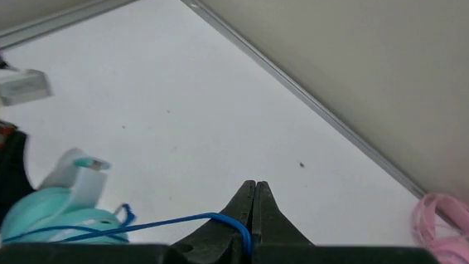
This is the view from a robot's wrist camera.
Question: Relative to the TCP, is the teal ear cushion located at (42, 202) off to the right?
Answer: nope

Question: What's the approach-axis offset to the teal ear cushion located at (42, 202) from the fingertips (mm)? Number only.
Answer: 74

